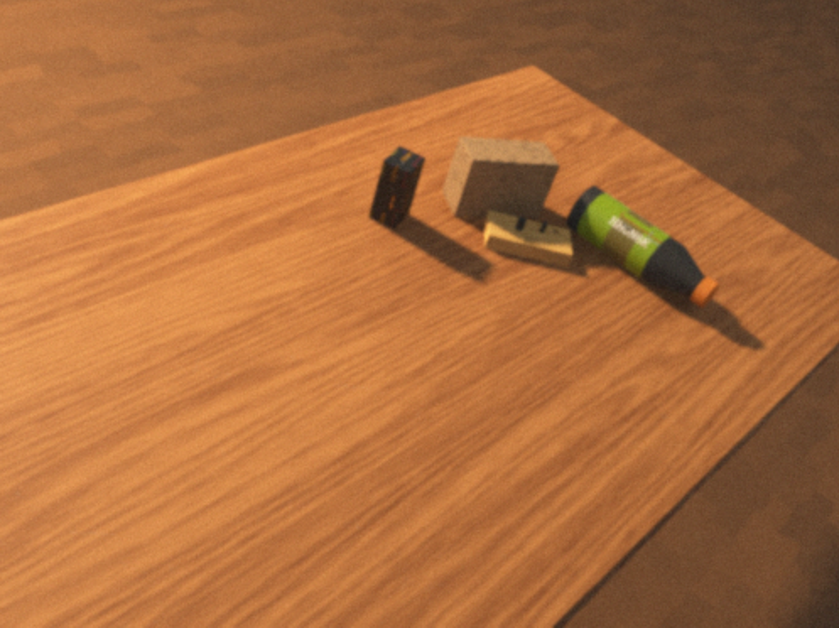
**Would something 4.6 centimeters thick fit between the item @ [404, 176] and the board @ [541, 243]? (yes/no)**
yes

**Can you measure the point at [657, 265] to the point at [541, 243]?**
about 12.0 centimeters

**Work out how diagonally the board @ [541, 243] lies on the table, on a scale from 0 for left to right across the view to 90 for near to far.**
about 3°

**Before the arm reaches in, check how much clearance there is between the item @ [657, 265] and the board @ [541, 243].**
about 1.0 centimeters

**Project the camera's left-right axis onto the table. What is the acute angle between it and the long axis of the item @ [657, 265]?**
about 43°

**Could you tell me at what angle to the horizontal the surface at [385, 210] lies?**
about 90°

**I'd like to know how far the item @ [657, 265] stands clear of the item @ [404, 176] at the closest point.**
about 17.0 centimeters

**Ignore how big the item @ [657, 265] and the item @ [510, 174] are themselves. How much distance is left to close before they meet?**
about 2.9 centimeters

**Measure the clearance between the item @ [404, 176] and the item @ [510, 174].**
about 5.0 centimeters

